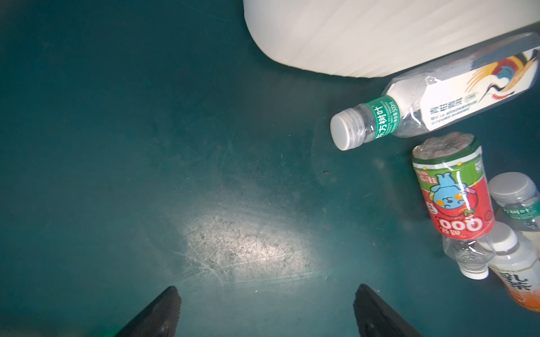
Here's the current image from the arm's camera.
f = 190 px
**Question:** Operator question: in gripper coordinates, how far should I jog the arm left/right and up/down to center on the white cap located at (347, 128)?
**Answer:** Right by 3.3 in / up by 1.7 in.

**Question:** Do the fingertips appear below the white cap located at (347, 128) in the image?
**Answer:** Yes.

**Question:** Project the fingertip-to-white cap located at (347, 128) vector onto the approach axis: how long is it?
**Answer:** 5.3 in.

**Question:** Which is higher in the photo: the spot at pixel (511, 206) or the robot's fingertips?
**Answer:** The spot at pixel (511, 206).

